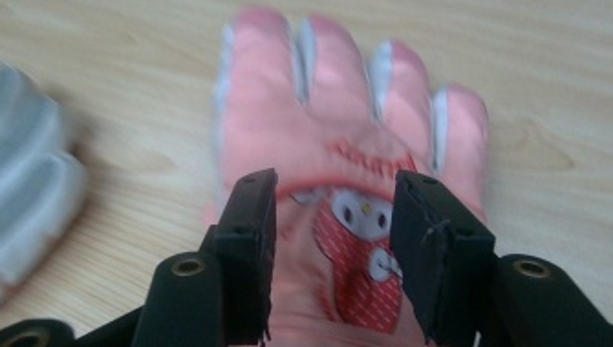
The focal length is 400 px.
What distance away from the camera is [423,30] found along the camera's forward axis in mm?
210

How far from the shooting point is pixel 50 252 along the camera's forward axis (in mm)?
167

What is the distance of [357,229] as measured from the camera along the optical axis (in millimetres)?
102

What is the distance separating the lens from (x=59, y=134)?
17.1 centimetres

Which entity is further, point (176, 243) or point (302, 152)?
point (176, 243)

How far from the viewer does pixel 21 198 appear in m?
0.152

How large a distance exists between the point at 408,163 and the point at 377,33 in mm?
115

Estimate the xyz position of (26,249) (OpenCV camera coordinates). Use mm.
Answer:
(-107, 29, 147)

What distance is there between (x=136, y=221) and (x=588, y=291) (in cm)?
17.9

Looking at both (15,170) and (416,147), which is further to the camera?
(15,170)

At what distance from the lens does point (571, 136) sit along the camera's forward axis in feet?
0.568

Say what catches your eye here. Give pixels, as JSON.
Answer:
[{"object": "glove", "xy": [339, 123]}]

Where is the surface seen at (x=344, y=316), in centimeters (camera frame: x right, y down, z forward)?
(0.9, 3.3, 9.0)

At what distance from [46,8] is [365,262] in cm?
26.2

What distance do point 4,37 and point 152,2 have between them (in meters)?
0.093

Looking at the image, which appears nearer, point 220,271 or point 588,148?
point 220,271

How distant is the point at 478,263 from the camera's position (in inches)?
2.81

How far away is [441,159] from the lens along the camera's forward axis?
141mm
